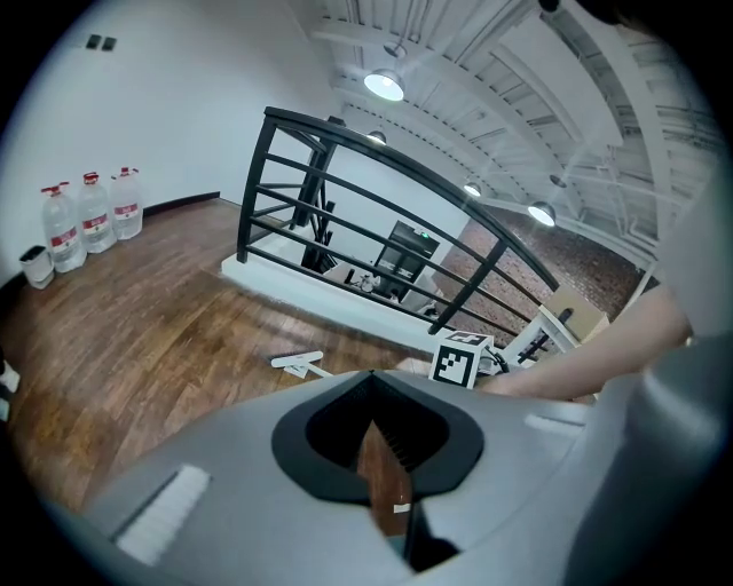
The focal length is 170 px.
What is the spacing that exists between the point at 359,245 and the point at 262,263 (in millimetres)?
4784

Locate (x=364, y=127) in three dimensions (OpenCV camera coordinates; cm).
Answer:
(-6.5, -470.6, 396.1)

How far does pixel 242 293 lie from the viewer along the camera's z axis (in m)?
0.900

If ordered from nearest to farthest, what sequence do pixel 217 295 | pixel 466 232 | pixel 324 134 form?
1. pixel 324 134
2. pixel 217 295
3. pixel 466 232

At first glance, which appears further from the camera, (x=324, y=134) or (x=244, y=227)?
(x=244, y=227)

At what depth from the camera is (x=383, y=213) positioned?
17.198 ft

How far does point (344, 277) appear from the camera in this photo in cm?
513.7

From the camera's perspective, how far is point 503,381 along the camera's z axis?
182mm

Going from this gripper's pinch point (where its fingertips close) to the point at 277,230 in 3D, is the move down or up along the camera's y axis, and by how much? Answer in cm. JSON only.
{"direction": "up", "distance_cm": 36.9}

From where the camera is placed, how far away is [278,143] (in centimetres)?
239.5

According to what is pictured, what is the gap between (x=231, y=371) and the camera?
56.5 cm

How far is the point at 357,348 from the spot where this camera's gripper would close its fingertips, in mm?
934

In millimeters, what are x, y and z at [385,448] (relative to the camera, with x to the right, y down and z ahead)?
(78, 684, 580)

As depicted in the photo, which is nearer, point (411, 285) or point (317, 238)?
point (411, 285)

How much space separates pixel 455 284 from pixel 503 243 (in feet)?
16.334

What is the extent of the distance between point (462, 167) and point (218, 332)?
675.5 cm

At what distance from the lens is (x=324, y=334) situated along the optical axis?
3.161 ft

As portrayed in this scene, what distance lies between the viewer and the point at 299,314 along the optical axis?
1.001 m

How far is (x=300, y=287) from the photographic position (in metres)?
1.046

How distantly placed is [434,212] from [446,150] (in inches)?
78.97

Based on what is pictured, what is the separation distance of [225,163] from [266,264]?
1.952 meters

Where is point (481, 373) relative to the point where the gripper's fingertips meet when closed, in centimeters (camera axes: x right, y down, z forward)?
(17.1, 8.0, 11.5)

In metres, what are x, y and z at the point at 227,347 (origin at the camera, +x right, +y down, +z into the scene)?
(-0.626, 0.265, 0.630)

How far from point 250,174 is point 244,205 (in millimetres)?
171

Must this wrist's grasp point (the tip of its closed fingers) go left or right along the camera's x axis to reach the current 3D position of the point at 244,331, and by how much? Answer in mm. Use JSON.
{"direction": "left", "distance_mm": 611}

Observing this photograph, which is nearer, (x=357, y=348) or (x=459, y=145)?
(x=357, y=348)

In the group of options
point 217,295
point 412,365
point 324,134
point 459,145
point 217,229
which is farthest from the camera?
point 459,145
